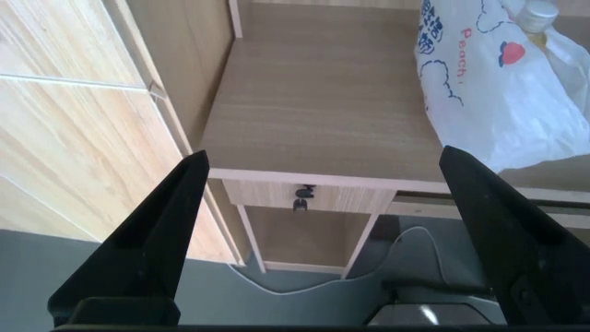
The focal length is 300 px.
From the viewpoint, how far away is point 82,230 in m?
0.877

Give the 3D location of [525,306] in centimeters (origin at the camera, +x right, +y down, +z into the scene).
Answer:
(6.4, 3.6, 8.3)

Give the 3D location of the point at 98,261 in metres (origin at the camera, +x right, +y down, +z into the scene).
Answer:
(-0.050, 0.022, 0.076)

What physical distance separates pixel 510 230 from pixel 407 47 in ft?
1.971

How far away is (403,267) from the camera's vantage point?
1037 millimetres

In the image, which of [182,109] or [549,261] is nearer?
[549,261]

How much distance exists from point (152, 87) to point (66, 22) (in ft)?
0.328

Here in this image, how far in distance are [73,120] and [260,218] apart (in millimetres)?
515

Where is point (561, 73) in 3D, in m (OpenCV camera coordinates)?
(0.380, -0.143, 0.426)

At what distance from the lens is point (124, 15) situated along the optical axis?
304mm

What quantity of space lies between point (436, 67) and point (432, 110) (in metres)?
0.068

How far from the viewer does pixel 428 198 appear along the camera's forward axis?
51.8cm

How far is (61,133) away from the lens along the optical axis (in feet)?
1.544

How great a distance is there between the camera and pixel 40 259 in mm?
1062

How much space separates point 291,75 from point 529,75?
34.7 centimetres

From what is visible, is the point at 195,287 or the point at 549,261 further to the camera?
the point at 195,287

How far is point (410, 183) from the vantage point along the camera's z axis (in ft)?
1.405

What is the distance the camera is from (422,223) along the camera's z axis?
1136 mm

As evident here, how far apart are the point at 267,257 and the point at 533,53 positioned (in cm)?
80.5

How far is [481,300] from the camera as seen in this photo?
3.235ft

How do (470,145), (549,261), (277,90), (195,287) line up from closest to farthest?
1. (549,261)
2. (470,145)
3. (277,90)
4. (195,287)

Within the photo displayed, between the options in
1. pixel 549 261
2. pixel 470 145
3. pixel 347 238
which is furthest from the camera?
pixel 347 238

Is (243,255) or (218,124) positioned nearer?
(218,124)
